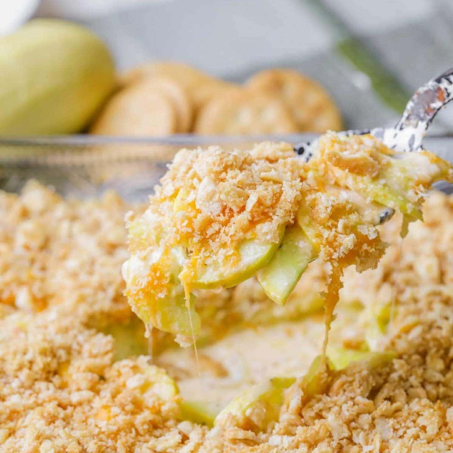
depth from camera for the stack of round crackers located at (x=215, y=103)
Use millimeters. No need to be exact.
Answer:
Maybe 458mm.
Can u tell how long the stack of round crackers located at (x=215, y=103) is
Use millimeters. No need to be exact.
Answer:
Best guess, 114mm.
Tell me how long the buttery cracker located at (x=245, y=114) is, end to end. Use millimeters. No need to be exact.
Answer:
It comes to about 46mm.
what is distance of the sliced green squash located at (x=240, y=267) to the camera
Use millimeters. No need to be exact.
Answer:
It's about 297mm away.
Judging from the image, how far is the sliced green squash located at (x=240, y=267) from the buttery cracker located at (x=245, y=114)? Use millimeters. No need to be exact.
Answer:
I'd say 172mm.
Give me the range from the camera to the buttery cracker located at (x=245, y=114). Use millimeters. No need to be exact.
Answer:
About 456mm from the camera.
